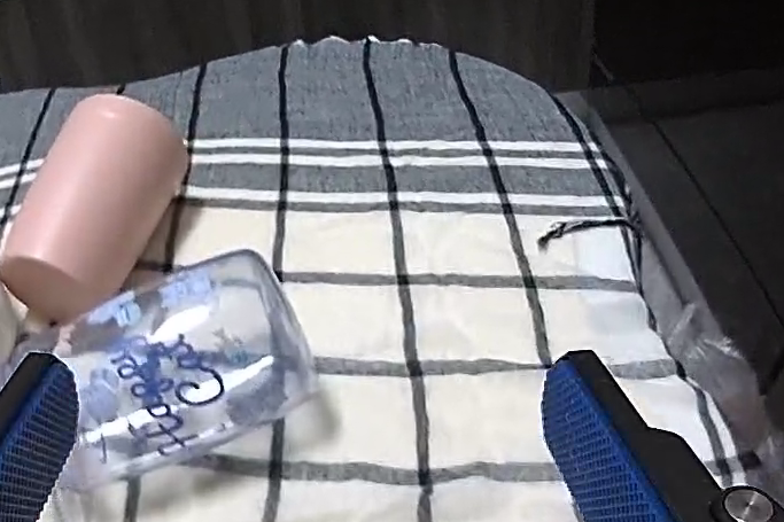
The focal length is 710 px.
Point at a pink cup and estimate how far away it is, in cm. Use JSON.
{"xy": [110, 174], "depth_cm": 34.3}
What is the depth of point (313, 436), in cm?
27.7
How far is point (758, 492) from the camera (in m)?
0.07
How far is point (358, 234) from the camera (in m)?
0.37
